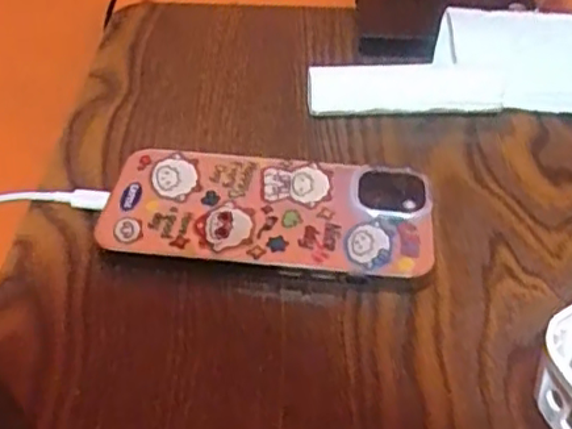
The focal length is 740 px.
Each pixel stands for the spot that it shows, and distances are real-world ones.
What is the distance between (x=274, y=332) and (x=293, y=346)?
10 mm

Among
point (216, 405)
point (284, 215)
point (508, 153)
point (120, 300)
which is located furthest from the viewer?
point (508, 153)

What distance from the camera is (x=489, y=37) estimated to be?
1.335 feet

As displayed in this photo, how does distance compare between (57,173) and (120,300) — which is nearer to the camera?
(120,300)

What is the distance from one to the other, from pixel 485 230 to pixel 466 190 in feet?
0.093

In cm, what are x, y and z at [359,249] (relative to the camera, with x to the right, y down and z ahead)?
(3.0, 1.4, 30.4)

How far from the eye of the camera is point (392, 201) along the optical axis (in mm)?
325

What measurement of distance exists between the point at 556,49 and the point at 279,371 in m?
0.246

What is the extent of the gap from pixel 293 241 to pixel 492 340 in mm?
87

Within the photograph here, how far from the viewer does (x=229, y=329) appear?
286 millimetres

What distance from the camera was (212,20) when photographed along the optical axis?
1.464ft

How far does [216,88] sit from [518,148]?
162mm

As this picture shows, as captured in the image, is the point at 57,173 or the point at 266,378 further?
the point at 57,173

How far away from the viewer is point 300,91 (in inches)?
15.78

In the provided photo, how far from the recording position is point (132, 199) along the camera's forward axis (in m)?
0.322

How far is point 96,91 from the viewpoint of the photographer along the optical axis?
15.31 inches

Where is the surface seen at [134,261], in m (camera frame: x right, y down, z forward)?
(-0.062, 0.019, 0.304)

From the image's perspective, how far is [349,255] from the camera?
30.2cm

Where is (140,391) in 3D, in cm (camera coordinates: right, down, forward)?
(-5.2, 6.3, 26.2)

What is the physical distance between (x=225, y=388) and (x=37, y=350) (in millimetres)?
72

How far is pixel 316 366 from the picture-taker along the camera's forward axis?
27.5 centimetres

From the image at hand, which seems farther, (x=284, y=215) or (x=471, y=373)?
(x=284, y=215)

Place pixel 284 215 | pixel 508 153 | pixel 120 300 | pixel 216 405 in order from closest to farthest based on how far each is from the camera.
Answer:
pixel 216 405, pixel 120 300, pixel 284 215, pixel 508 153
